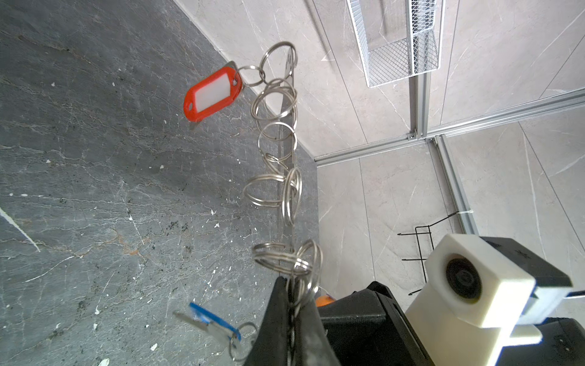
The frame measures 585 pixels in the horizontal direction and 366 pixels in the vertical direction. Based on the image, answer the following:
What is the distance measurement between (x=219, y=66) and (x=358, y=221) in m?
0.68

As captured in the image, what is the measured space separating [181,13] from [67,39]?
215mm

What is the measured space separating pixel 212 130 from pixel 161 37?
0.529ft

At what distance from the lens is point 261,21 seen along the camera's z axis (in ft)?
1.45

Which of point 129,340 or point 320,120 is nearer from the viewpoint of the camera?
point 129,340

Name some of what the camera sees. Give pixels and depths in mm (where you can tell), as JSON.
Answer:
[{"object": "blue key", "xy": [215, 323], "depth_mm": 338}, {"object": "red key", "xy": [213, 95]}]

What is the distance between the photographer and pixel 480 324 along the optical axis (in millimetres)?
94

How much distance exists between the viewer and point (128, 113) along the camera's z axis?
0.916 feet

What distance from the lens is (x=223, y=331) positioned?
347 millimetres

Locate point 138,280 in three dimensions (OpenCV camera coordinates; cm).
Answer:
(-19.2, 12.5, 25.5)

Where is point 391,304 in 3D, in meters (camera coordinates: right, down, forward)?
(0.072, 0.090, 0.149)

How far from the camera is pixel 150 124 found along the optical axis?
303mm

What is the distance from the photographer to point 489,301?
0.09 metres

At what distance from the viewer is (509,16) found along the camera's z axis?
1.404 ft

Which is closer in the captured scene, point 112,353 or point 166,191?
point 112,353

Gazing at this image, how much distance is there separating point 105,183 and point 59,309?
12.0cm

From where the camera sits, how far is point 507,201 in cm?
61.3

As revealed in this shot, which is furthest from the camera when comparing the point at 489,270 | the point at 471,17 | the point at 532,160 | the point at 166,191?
the point at 532,160
